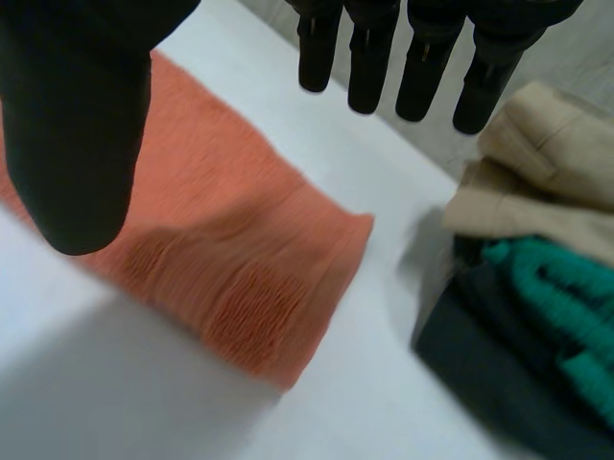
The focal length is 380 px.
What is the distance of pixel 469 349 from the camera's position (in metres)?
0.24

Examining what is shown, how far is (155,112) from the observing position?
0.936ft

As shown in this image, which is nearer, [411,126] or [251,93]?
[251,93]

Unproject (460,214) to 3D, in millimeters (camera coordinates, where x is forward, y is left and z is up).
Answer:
(258, -107, 9)

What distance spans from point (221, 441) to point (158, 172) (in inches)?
6.54

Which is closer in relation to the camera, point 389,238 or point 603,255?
point 603,255

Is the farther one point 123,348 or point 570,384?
point 570,384

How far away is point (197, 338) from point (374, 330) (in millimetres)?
125

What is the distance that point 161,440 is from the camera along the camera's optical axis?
144mm

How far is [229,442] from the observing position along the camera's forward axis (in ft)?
0.51

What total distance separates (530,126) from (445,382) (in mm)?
180

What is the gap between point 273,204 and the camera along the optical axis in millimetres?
275

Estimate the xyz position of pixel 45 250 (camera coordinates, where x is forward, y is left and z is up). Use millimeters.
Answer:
(170, 117, -11)

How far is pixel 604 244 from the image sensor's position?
0.22 metres

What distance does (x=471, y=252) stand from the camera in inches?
10.64

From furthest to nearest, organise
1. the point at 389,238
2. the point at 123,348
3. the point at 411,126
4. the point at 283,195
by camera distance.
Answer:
the point at 411,126, the point at 389,238, the point at 283,195, the point at 123,348

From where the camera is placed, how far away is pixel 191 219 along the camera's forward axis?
0.757 ft

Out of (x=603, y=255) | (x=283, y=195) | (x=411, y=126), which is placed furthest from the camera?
(x=411, y=126)

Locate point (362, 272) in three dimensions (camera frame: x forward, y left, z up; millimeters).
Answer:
(294, -45, -36)

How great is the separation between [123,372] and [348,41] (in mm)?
618

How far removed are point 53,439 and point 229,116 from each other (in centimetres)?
25.9

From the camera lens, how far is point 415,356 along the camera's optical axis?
0.26 metres

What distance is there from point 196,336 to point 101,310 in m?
0.04
